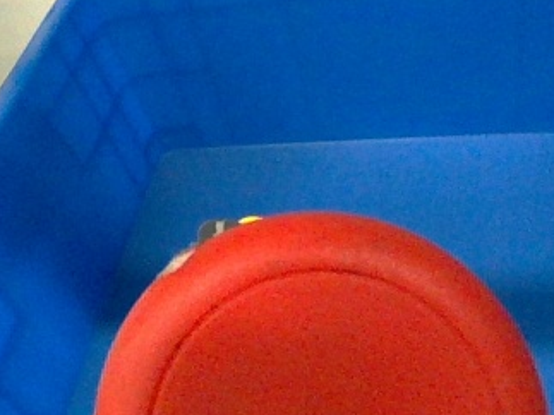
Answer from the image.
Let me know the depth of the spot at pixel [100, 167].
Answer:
Roughly 0.46 m.
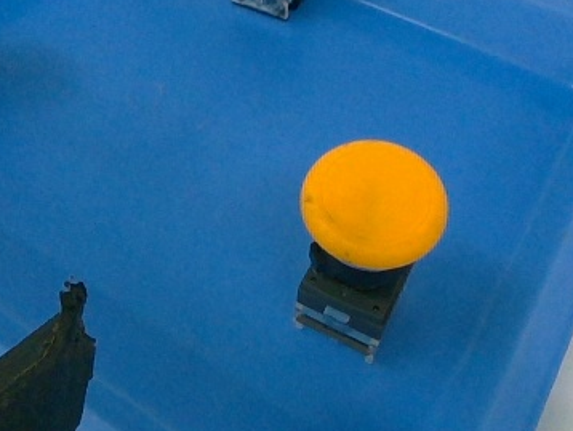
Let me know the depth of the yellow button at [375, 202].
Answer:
Roughly 0.16 m.
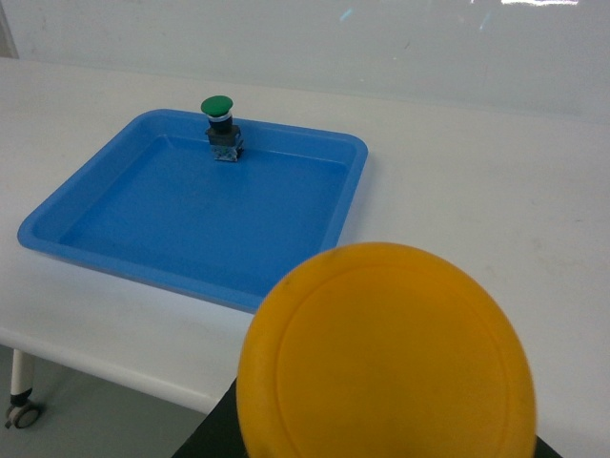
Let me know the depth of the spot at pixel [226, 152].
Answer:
Roughly 0.48 m.
